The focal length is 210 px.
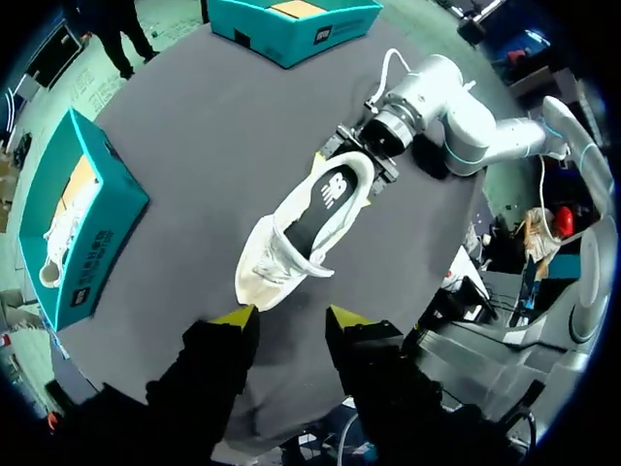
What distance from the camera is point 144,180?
307mm

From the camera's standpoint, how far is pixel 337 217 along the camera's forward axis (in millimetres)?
308

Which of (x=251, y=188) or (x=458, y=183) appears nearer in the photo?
(x=251, y=188)

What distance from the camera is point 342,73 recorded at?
14.92 inches

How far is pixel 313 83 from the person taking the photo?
0.367m

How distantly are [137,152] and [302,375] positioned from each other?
577 mm

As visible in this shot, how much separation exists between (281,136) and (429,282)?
1.472ft

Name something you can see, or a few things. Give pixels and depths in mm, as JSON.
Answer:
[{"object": "heel clamp if insole", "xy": [325, 199], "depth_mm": 324}]

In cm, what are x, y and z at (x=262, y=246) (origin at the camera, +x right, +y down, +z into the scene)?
(-5.5, 1.9, 28.1)

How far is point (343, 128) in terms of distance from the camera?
0.302m

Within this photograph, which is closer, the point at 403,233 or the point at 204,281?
the point at 204,281

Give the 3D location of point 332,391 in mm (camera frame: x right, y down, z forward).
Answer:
(68, 360, 357)

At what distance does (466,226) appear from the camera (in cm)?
42.8

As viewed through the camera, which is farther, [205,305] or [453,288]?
[453,288]

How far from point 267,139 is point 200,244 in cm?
22.4

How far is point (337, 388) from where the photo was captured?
0.359 meters

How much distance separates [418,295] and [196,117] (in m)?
0.608

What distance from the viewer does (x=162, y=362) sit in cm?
30.0
